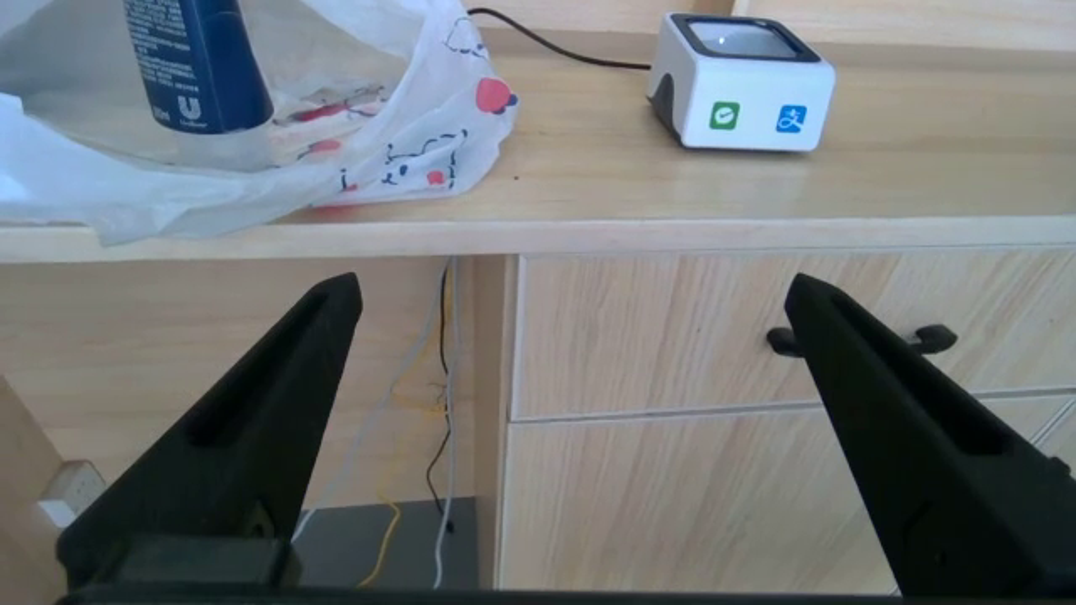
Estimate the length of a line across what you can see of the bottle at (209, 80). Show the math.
True size ≈ 6.0 cm
Edge pixels: (149, 97), (257, 67)
Size in the image = sqrt((257 - 149)^2 + (97 - 67)^2) = 112 px
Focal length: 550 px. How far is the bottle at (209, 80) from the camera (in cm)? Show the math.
Distance from the camera = focal length * true size / size in the image = 550 * 6.0 / 112 = 29.5 cm
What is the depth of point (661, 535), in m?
0.509
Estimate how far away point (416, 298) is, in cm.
80.3
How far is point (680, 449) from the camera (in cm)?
42.8
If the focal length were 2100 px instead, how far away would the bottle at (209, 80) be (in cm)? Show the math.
Distance from the camera = focal length * true size / size in the image = 2100 * 6.0 / 112 = 112.5 cm
